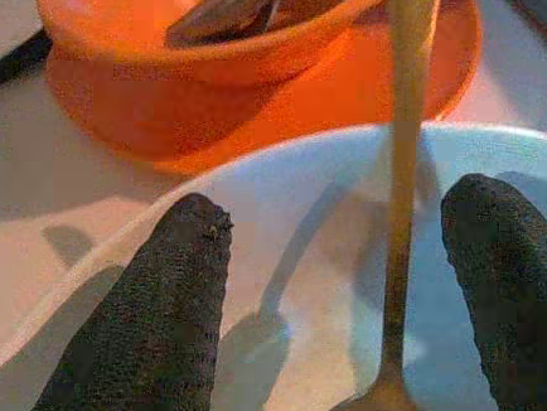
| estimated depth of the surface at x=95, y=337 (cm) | 6.7 |
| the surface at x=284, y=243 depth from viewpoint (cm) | 13.9 |
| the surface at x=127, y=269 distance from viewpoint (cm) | 7.9 |
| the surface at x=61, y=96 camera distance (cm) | 26.4 |
